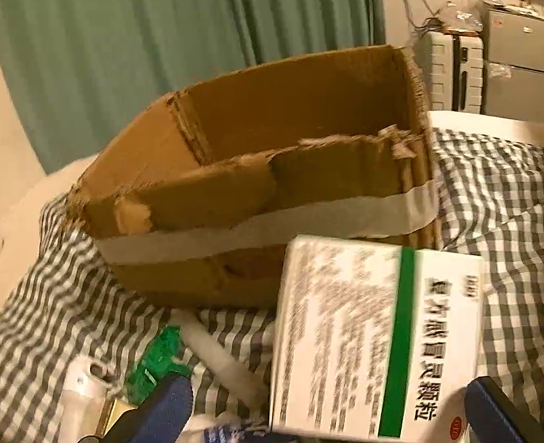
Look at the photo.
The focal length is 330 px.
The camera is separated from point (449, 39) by 122 centimeters.
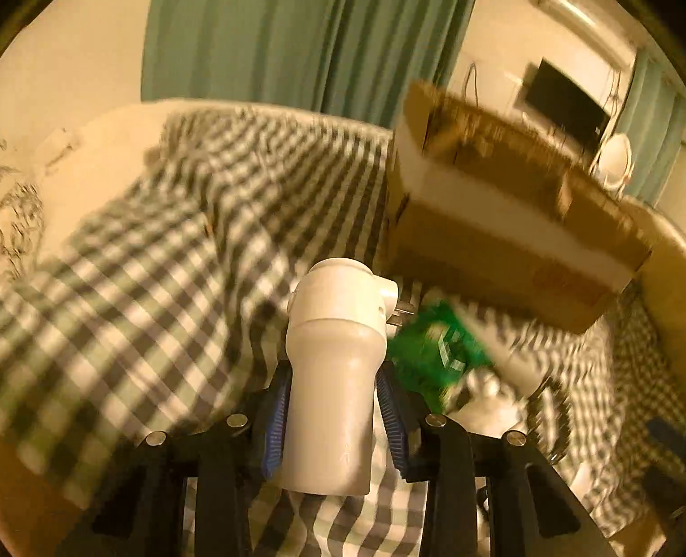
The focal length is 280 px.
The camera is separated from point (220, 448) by 6 centimeters.
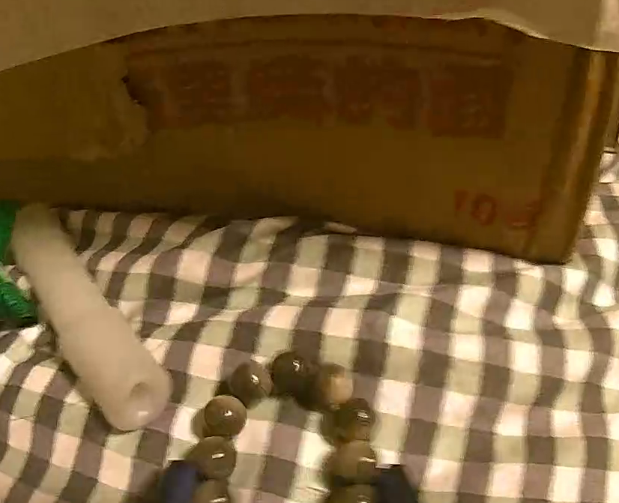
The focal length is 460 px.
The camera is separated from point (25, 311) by 14 centimeters.
